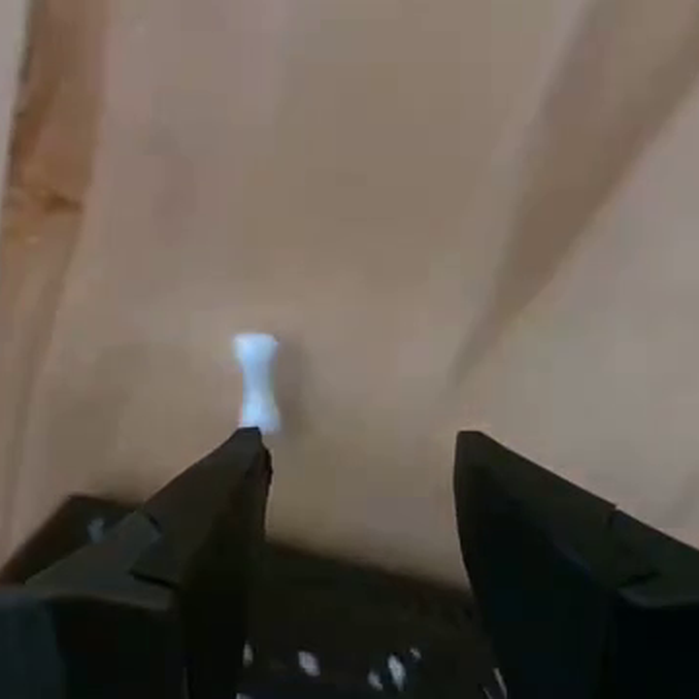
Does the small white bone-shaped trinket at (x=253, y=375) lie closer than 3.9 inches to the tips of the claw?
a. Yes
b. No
a
